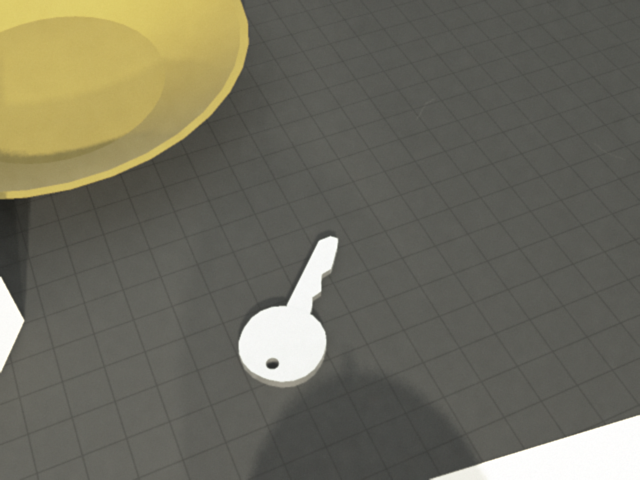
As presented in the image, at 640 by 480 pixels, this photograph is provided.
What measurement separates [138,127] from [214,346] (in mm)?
95

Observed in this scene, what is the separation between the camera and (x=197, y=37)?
12.13 inches

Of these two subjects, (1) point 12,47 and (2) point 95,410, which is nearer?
(2) point 95,410

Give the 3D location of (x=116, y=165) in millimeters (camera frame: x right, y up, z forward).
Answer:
(-65, 24, 252)

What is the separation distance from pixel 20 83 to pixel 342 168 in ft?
0.425

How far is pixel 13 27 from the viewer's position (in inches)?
12.83

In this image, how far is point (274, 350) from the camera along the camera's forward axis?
9.07 inches

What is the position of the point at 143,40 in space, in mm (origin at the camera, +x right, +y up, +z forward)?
(-71, 80, 320)

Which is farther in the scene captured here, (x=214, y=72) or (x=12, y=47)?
(x=12, y=47)

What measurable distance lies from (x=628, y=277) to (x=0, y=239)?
20.3cm

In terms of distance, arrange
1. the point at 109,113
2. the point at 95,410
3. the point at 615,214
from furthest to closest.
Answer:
the point at 109,113 > the point at 615,214 > the point at 95,410

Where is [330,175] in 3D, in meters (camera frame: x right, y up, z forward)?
(0.004, 0.023, 0.279)

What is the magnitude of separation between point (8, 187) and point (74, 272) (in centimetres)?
3.3

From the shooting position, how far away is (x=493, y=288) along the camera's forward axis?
248 millimetres

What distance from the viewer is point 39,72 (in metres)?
0.308

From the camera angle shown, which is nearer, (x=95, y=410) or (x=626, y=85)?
(x=95, y=410)

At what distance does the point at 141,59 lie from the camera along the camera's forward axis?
0.313 meters

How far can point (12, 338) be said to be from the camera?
0.769ft

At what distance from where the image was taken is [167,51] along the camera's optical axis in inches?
12.34

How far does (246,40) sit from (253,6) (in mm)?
58

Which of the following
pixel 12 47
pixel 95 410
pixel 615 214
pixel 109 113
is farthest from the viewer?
pixel 12 47

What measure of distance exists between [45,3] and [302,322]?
0.190m

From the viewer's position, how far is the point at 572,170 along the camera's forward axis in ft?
0.919
